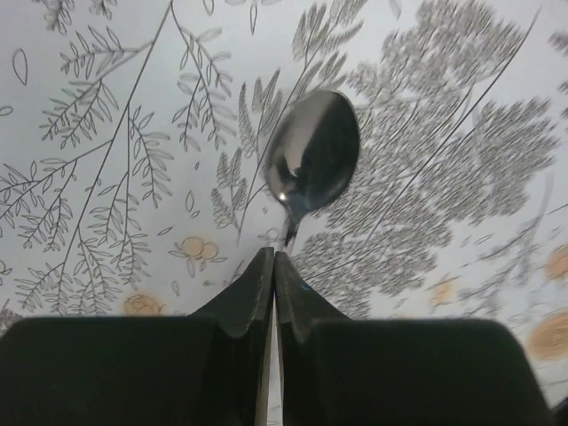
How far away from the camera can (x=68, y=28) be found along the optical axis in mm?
119

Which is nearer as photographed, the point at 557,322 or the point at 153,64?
the point at 153,64

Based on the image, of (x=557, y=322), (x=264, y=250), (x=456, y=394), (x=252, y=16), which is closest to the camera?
(x=456, y=394)

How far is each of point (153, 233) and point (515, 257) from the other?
18.3 centimetres

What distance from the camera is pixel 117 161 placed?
0.140m

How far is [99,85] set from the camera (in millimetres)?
128

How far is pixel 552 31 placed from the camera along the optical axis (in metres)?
0.136

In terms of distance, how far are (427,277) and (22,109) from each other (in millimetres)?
194

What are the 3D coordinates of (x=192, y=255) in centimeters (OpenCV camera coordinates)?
(-3.9, 1.8, 16.1)

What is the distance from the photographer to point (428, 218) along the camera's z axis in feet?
0.544

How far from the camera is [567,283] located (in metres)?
0.192

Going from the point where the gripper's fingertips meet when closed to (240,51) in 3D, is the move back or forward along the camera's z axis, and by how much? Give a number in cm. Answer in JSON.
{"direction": "back", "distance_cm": 2.1}

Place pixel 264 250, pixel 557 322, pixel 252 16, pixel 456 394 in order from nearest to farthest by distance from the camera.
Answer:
pixel 456 394
pixel 252 16
pixel 264 250
pixel 557 322

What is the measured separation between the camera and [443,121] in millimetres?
147

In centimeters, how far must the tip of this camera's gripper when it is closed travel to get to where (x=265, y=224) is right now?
1.7

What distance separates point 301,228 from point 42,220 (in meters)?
0.112

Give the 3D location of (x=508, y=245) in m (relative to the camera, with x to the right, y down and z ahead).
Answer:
(0.120, 0.015, 0.177)

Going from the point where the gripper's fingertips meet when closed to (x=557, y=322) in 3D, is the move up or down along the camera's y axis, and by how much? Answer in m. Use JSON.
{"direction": "down", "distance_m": 0.045}

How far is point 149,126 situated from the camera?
0.445 feet

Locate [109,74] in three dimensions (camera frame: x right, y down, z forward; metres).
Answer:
(-0.061, -0.052, 0.126)

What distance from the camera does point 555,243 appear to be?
0.180 meters

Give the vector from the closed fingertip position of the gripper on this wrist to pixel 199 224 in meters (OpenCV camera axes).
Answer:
(-0.033, -0.014, 0.005)

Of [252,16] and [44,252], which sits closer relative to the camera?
[252,16]

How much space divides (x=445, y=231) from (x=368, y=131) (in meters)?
0.066

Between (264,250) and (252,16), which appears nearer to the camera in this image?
(252,16)

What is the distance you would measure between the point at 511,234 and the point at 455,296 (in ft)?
0.141
